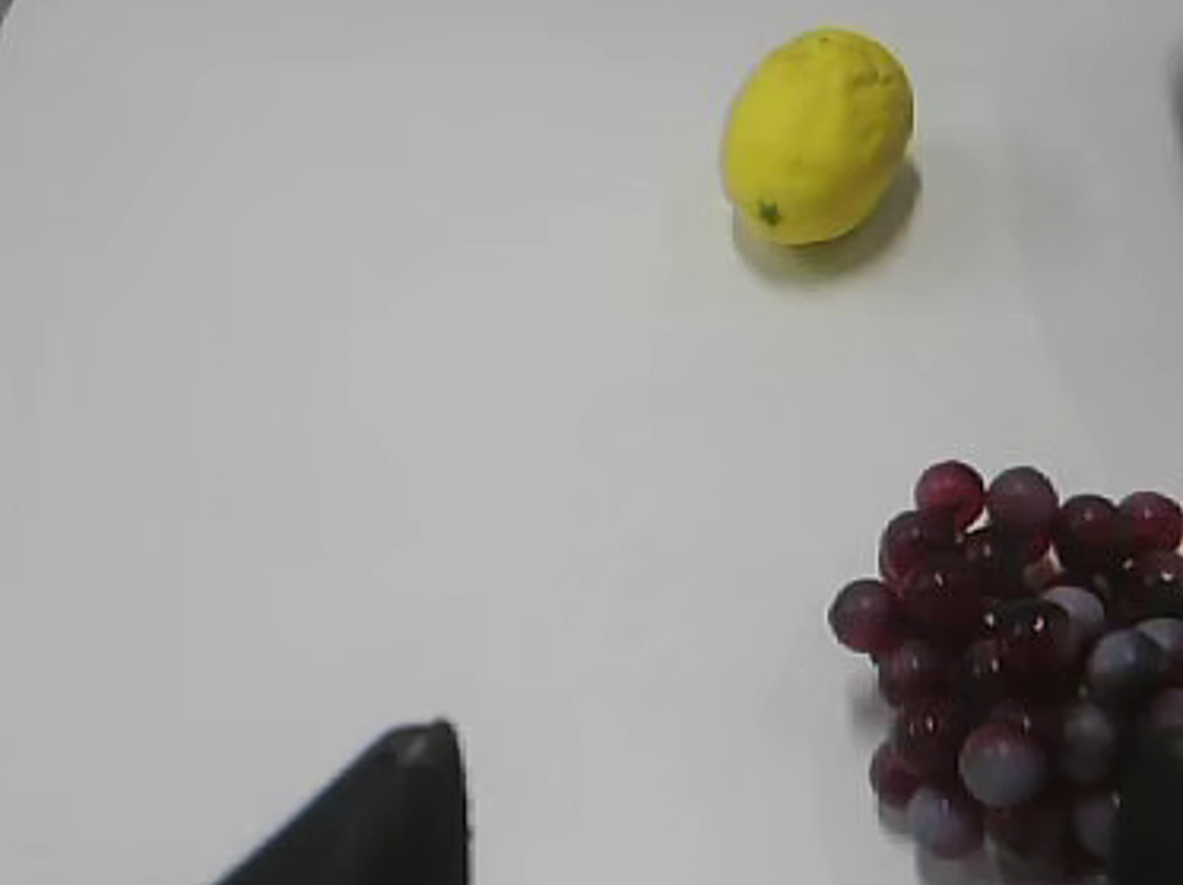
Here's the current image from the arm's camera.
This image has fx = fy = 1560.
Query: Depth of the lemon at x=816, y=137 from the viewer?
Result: 48.2 cm
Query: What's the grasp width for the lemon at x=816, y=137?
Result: 6.0 cm
